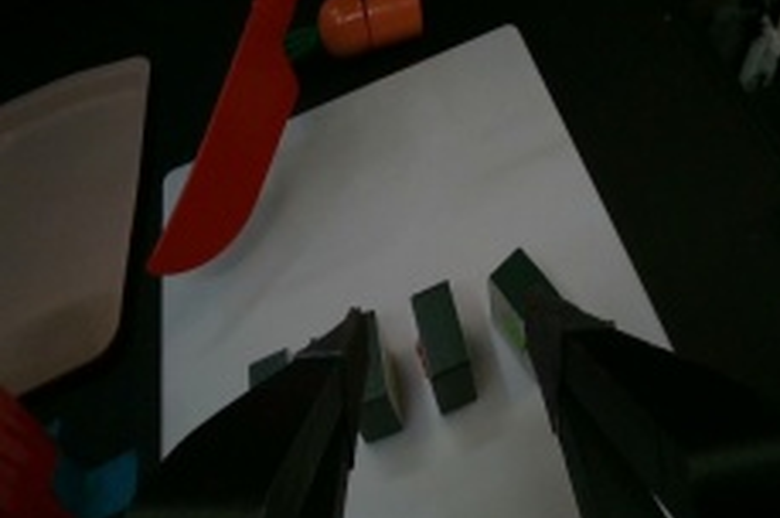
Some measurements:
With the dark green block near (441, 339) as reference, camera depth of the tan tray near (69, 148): farther.
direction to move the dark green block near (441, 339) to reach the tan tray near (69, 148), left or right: left
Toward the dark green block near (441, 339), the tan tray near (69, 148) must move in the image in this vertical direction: down.
